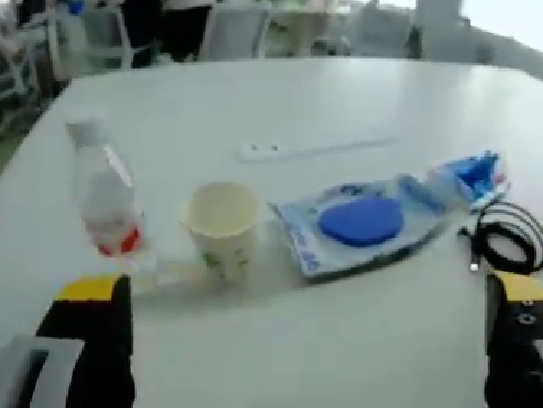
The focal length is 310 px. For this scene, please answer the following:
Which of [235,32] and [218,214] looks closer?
[218,214]

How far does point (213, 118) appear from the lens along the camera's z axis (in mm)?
558

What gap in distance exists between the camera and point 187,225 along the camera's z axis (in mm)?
235

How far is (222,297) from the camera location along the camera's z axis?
0.273 meters

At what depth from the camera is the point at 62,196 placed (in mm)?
361

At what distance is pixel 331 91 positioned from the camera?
69.4 centimetres

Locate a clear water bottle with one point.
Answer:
(107, 201)

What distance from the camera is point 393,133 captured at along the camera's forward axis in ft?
1.743

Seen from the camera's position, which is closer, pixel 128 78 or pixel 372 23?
pixel 128 78

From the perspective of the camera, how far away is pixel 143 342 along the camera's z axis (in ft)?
0.754

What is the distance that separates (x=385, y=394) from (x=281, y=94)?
0.623 m

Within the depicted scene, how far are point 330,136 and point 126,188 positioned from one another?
0.390 metres

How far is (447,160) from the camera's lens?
46.0cm

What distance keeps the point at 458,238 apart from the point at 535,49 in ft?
7.699

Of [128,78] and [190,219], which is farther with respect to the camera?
[128,78]

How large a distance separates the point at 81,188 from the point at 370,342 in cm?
25.5

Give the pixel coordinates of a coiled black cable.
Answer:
(507, 240)

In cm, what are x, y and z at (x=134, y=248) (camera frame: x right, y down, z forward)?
(-10.9, 3.9, 22.5)

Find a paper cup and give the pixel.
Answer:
(222, 231)

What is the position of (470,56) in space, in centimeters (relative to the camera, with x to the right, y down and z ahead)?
(107.9, -76.5, 126.3)

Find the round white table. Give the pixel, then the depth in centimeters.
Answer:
(308, 374), 21.6 centimeters

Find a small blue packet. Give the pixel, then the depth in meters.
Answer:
(468, 176), 0.378 meters
